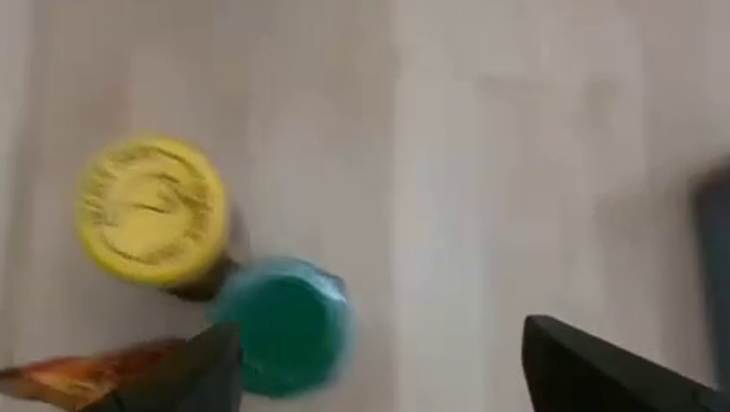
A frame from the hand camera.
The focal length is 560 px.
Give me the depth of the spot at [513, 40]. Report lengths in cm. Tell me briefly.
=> I'd say 32.4 cm.
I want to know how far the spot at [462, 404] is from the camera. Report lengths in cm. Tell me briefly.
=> Depth: 27.6 cm.
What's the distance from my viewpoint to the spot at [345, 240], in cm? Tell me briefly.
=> Close to 28.7 cm.
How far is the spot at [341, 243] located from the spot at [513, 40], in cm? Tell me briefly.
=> Roughly 15.1 cm.
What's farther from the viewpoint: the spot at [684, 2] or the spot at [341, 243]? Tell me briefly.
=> Farther: the spot at [684, 2]
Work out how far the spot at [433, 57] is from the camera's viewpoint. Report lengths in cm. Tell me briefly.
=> I'd estimate 31.6 cm.
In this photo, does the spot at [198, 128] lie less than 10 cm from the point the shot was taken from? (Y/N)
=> N
